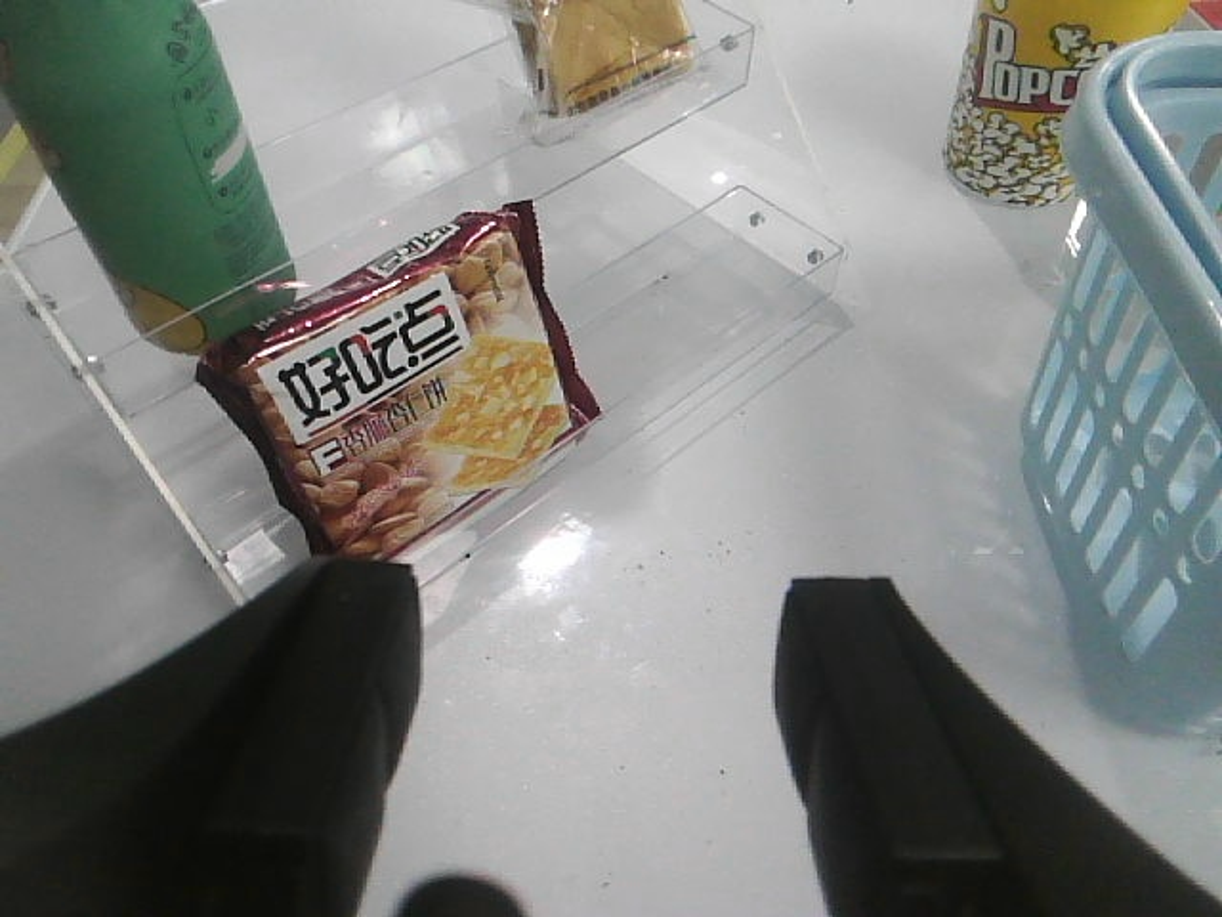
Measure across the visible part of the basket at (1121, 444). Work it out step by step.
Physical size: about 25.5 cm
Opposite edges: (1121, 48), (1121, 713)
Apparent size = 713 - 48 = 665 px
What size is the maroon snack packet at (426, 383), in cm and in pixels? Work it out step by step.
Physical size: about 13.7 cm
Opposite edges: (268, 470), (555, 313)
Apparent size = sqrt((555 - 268)^2 + (470 - 313)^2) = 327 px
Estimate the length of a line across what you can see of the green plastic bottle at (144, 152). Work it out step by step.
Physical size: about 6.4 cm
Opposite edges: (62, 194), (237, 106)
Apparent size = sqrt((237 - 62)^2 + (194 - 106)^2) = 196 px
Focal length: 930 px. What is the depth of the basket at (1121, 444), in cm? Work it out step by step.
Distance from the camera = focal length * physical size / apparent size = 930 * 25.5 / 665 = 35.7 cm
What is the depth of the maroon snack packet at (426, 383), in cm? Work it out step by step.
Distance from the camera = focal length * physical size / apparent size = 930 * 13.7 / 327 = 39.0 cm
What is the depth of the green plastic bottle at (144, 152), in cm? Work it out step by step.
Distance from the camera = focal length * physical size / apparent size = 930 * 6.4 / 196 = 30.4 cm
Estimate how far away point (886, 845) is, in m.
0.072
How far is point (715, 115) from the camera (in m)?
0.648
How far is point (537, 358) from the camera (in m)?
0.411
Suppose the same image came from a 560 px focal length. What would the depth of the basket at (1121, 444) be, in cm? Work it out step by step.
Distance from the camera = focal length * physical size / apparent size = 560 * 25.5 / 665 = 21.5 cm
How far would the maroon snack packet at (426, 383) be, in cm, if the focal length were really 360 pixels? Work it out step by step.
Distance from the camera = focal length * physical size / apparent size = 360 * 13.7 / 327 = 15.1 cm
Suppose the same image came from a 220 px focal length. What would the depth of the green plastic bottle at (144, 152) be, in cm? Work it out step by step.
Distance from the camera = focal length * physical size / apparent size = 220 * 6.4 / 196 = 7.2 cm
